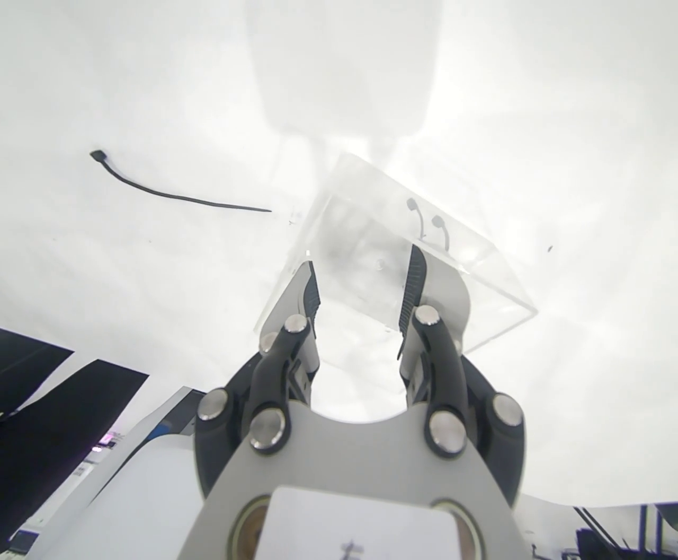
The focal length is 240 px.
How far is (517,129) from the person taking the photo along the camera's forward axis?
0.306ft

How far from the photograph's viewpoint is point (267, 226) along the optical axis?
0.136m

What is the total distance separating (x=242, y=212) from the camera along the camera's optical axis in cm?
13.3

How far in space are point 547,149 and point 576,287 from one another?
8.3 centimetres

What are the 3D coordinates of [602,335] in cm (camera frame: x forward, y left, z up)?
(15.0, -15.4, -4.7)

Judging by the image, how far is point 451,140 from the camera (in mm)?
99

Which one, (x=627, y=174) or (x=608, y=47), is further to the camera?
(x=627, y=174)

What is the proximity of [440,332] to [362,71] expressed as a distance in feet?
0.324

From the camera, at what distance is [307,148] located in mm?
108

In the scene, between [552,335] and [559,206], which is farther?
[552,335]

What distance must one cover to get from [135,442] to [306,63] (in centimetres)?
51.9

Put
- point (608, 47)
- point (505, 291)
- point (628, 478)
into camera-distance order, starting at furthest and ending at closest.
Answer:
point (628, 478) → point (505, 291) → point (608, 47)

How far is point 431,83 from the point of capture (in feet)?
0.290

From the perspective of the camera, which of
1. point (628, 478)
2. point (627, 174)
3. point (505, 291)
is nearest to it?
point (627, 174)

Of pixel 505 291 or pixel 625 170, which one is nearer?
pixel 625 170

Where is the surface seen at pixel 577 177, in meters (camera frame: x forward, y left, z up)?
(0.100, -0.092, 0.036)

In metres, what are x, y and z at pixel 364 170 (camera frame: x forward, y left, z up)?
(0.111, -0.002, 0.043)

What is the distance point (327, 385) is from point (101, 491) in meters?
0.298

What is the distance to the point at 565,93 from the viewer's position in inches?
3.34

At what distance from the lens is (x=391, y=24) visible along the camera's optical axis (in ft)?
0.265

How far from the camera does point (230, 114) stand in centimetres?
10.4

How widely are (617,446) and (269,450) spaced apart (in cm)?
35.4

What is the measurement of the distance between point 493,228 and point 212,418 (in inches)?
5.27
